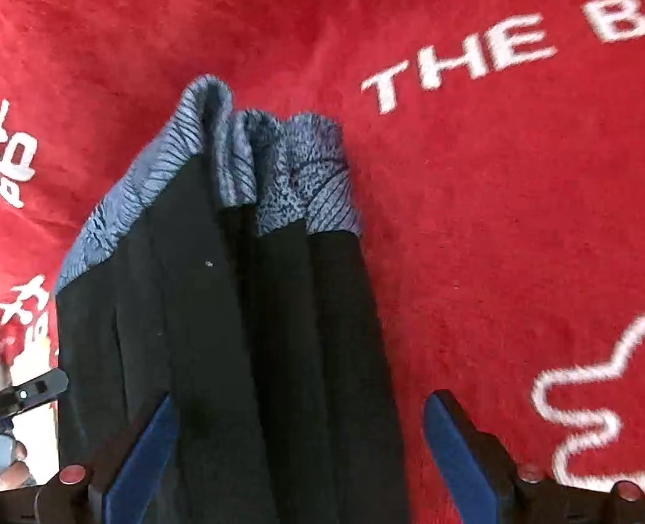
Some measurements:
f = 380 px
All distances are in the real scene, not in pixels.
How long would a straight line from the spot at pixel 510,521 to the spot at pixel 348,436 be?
Somewhere around 5.9 cm.

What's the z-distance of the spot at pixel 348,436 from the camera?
I'd say 10.9 cm.

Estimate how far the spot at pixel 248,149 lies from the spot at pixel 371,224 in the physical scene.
About 6.3 cm, straight-line.

